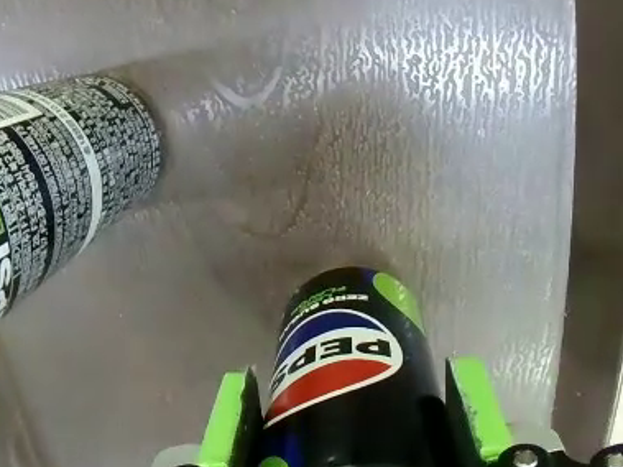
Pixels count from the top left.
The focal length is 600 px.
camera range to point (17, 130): 12.3 cm
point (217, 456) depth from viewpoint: 12.6 cm
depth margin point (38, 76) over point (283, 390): 4.3 cm
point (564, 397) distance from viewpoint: 23.2 cm
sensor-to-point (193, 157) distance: 20.9 cm
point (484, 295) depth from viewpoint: 22.0 cm
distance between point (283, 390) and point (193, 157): 9.3 cm
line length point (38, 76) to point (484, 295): 18.8 cm
